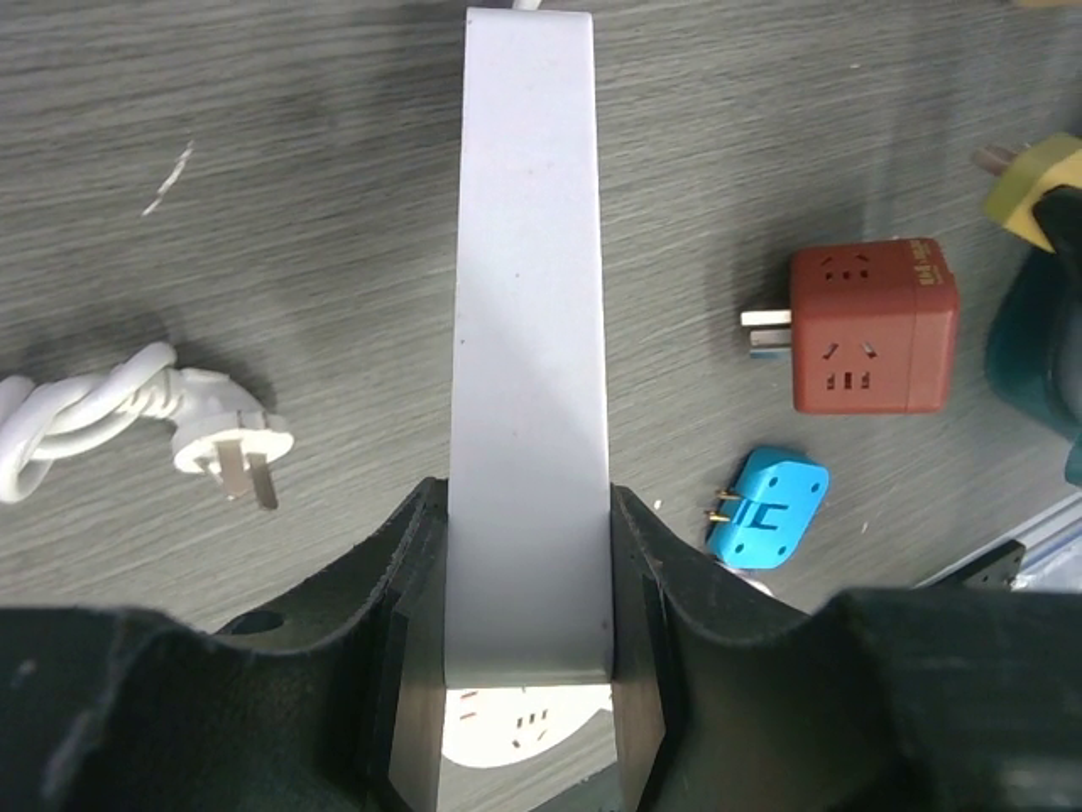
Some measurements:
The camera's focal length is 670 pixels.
1. Which way, closer to the camera or farther from it, must the long white power strip be carried to arrive at the red cube adapter?
Options: closer | farther
farther
2. left or right: which way does the long white power strip go to reach the yellow plug?
Options: left | right
right
3. In screen terms, is the yellow plug up or down from the red cube adapter?
Options: down | up
up
